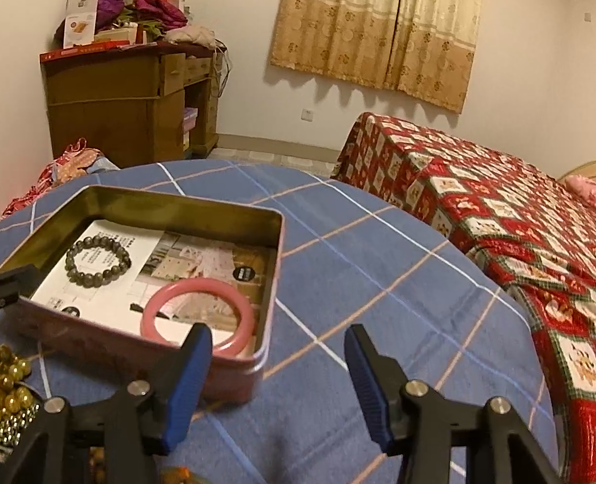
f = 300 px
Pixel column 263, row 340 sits 14.5 cm from the camera.
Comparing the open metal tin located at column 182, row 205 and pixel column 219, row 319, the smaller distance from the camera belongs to pixel column 219, row 319.
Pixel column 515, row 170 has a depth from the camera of 115.8 cm.
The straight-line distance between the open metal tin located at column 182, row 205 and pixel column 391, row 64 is 215.6 cm.
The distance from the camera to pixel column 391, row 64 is 182.1 cm.
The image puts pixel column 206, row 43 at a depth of 128.2 cm.
